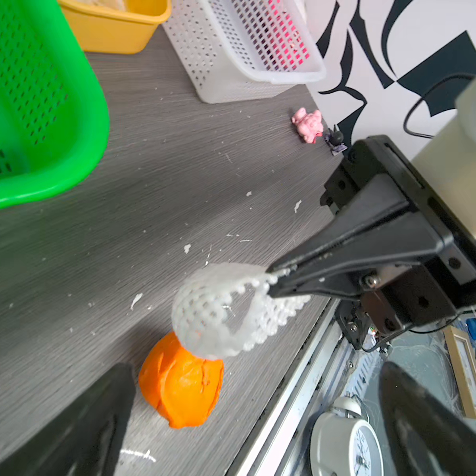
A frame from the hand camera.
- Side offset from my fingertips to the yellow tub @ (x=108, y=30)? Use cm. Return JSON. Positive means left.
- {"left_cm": 14.5}
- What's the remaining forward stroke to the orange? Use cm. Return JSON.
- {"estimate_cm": 6.4}
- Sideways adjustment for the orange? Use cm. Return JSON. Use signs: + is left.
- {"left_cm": 5.0}
